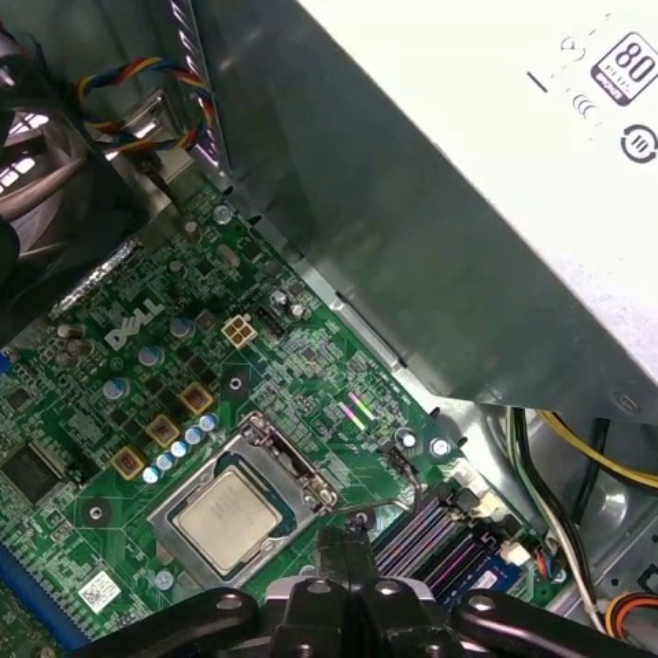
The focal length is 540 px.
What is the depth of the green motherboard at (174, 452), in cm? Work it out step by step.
Actual span ≈ 16.0 cm
Edge pixels: (28, 571), (339, 320)
Apparent span = √((339 - 28)² + (571 - 320)²) = 400 px
Depth = focal length · actual span / apparent span = 540 · 16.0 / 400 = 21.6 cm
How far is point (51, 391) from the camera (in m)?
0.218
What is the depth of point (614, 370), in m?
0.095
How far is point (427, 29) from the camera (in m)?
0.089
